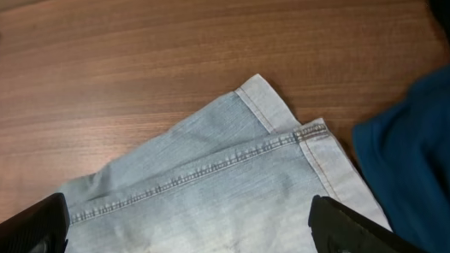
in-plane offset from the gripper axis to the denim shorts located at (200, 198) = 0.005 m to the right; 0.156 m down
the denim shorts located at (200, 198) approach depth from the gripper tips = 0.173 m
